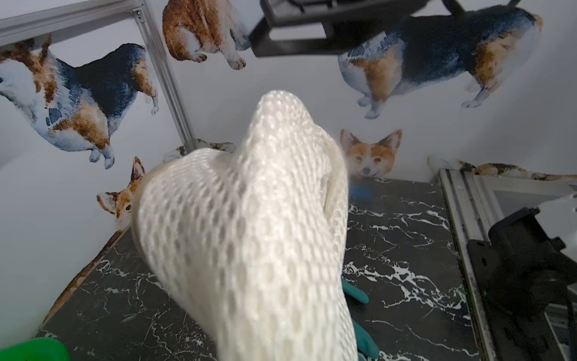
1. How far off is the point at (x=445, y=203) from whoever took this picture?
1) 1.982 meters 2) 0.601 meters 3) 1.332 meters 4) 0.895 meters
2)
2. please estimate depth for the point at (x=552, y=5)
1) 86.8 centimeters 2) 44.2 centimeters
2)
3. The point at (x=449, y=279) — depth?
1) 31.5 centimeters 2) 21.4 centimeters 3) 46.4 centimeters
3)
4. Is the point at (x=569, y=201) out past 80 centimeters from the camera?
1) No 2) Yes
1)
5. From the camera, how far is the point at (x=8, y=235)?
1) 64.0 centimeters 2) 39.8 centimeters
2)
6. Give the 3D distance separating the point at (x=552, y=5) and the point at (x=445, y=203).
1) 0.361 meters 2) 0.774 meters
1)
